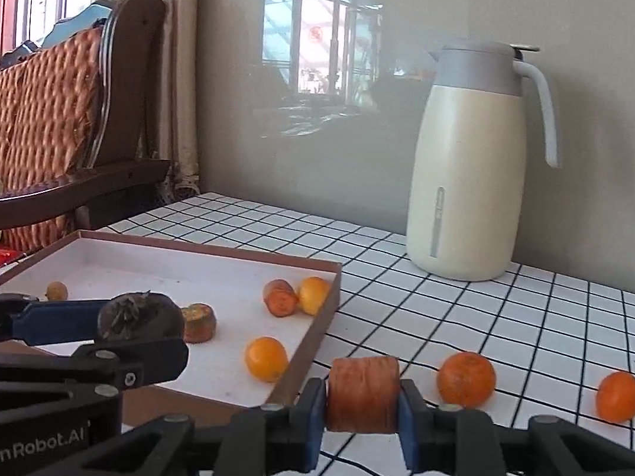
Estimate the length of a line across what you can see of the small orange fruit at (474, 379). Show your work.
True span ≈ 4.2 cm
Edge pixels: (436, 379), (495, 379)
Apparent span = 495 - 436 = 59 px
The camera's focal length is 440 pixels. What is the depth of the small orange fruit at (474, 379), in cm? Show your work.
Distance = focal length × true span / apparent span = 440 × 4.2 / 59 = 31.3 cm
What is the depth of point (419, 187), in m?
0.492
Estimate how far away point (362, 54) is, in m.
0.600
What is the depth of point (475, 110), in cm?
42.9
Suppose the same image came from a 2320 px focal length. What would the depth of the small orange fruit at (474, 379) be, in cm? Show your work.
Distance = focal length × true span / apparent span = 2320 × 4.2 / 59 = 165.2 cm
